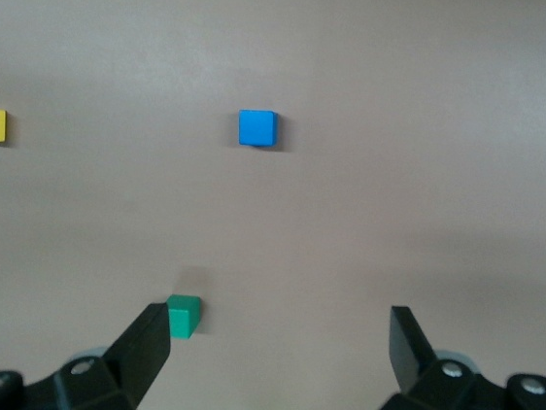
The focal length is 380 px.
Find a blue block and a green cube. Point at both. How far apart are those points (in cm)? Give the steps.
Blue block: at (257, 123), depth ≈ 54.6 cm
Green cube: at (184, 308), depth ≈ 60.2 cm
Offset in the image plane ≈ 31.5 cm
Depth offset = 60.2 − 54.6 = 5.6 cm
Total distance = √(offset in the image plane² + depth offset²) = √(31.5² + 5.6²) = 32.0 cm
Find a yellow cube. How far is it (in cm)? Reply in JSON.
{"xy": [0, 114], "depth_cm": 59.7}
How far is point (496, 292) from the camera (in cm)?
61.5
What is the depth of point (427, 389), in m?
0.098
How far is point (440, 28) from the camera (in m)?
0.562
